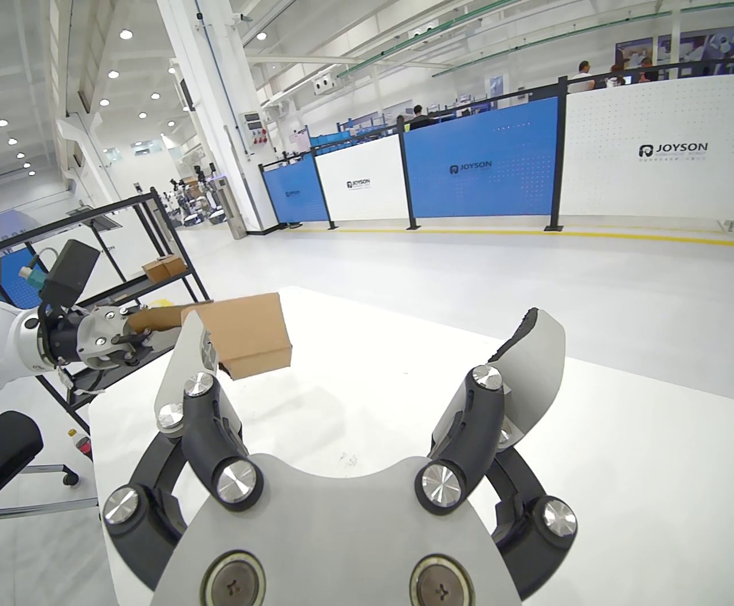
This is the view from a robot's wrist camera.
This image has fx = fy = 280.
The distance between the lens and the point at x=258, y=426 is 1.4 ft.
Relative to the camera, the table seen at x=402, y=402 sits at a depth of 1.3 ft.
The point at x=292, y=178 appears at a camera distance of 13.2 ft.
